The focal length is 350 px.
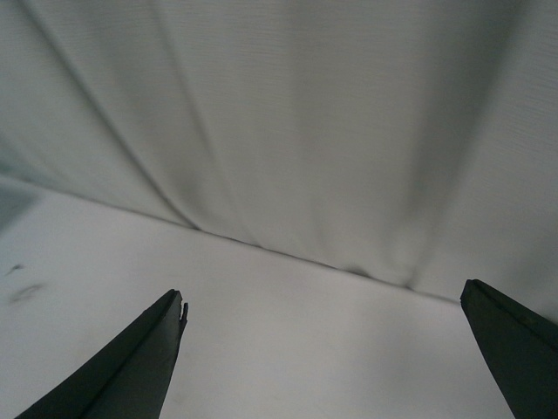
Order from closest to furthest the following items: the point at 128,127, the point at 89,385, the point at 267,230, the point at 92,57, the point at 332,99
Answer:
the point at 89,385 < the point at 332,99 < the point at 92,57 < the point at 128,127 < the point at 267,230

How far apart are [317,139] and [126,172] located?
0.207 m

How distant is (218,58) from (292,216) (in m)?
0.129

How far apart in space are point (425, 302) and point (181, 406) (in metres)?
0.213

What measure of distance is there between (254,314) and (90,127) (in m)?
0.203

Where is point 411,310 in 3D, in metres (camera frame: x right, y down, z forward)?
(0.110, 0.080, 0.286)

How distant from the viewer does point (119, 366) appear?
7.0 centimetres

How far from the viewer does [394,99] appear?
14.6cm

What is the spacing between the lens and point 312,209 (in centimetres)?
23.4

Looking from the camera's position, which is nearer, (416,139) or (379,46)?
(379,46)

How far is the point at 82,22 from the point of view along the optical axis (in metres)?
0.178

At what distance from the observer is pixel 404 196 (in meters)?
0.192

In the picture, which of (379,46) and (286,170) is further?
(286,170)

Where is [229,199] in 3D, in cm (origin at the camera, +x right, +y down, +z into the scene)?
(-4.0, -1.1, 27.7)

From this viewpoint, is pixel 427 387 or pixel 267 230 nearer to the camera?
pixel 427 387

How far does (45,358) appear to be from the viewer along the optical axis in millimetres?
312

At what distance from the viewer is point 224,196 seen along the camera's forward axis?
0.279 m

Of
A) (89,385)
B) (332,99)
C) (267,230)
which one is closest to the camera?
(89,385)

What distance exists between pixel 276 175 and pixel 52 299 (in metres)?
0.294

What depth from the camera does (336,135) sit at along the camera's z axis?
170mm

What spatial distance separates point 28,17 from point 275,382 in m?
0.291

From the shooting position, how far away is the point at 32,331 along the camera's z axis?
33.4 centimetres

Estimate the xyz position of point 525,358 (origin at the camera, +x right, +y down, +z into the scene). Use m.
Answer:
(0.055, 0.032, 0.077)
